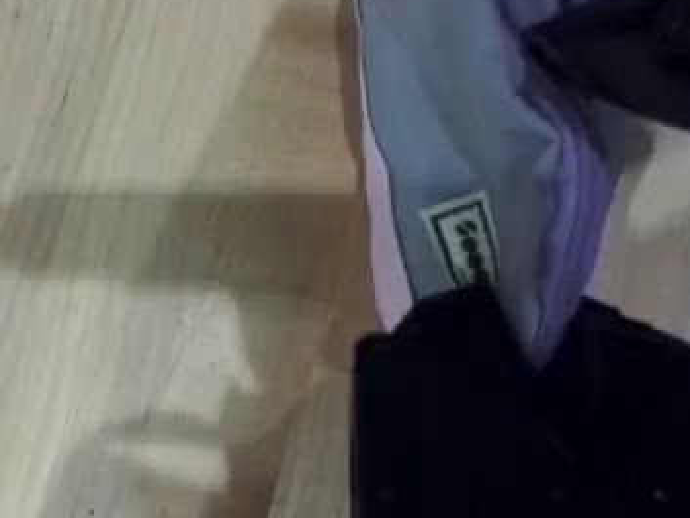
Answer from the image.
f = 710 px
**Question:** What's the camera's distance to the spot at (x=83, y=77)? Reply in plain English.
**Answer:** 237 mm, roughly.

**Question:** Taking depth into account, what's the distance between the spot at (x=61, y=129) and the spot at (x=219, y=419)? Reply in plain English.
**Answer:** Approximately 110 mm.

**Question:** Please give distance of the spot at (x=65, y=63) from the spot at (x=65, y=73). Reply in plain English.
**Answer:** It's about 3 mm.

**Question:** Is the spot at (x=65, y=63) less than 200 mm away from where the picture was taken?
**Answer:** no

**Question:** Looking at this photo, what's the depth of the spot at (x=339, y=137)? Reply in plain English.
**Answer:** It's about 252 mm away.

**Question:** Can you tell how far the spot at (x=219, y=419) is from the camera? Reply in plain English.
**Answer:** Estimated at 239 mm.

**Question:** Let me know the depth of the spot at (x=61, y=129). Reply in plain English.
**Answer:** Roughly 235 mm from the viewpoint.

